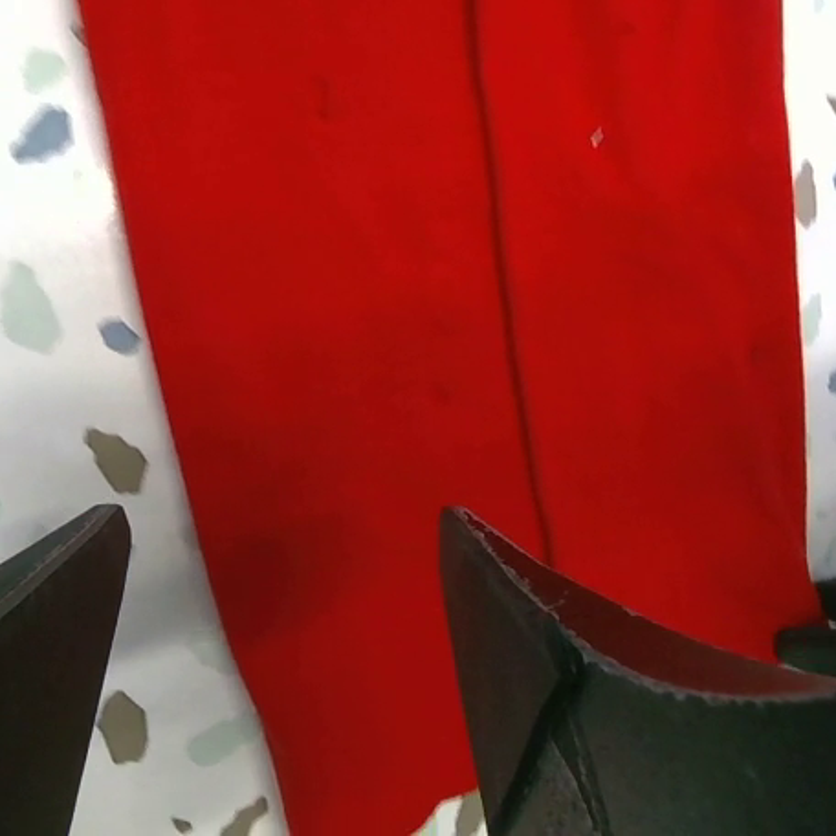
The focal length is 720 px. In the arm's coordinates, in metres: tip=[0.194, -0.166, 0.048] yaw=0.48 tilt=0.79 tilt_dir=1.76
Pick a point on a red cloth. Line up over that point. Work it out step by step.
Red cloth: pixel (310, 134)
Going straight down, the gripper lands at: (244, 481)
Offset right in the image ≈ 0.018 m
Offset up in the image ≈ 0.089 m
Image right, in the arm's axes = (cos(yaw), sin(yaw)) = (cos(0.48), sin(0.48)) = (0.887, 0.462)
Image up, in the arm's axes = (-sin(yaw), cos(yaw)) = (-0.462, 0.887)
Move = offset right · image right + offset up · image up = 0.018 · (0.887, 0.462) + 0.089 · (-0.462, 0.887) = (-0.025, 0.087) m
Goal = tip + move = (0.194, -0.166) + (-0.025, 0.087) = (0.169, -0.079) m
Distance to move = √((-0.025)² + 0.087²) = 0.091 m
Lined up before the move (within 0.02 m)? 0.091 ≥ 0.02, so no
